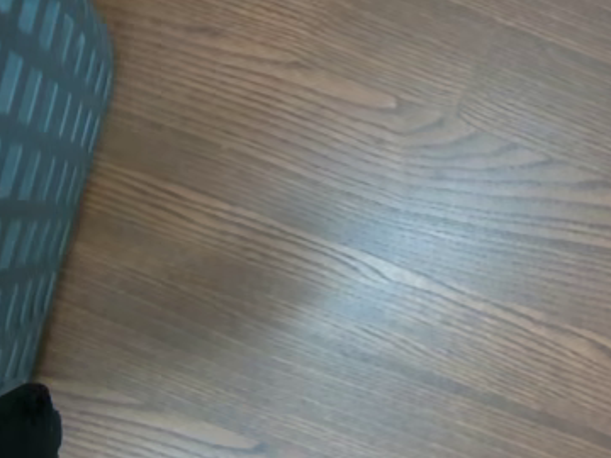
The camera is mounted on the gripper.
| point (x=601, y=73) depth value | 44 cm |
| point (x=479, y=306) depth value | 43 cm |
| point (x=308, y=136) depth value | 43 cm |
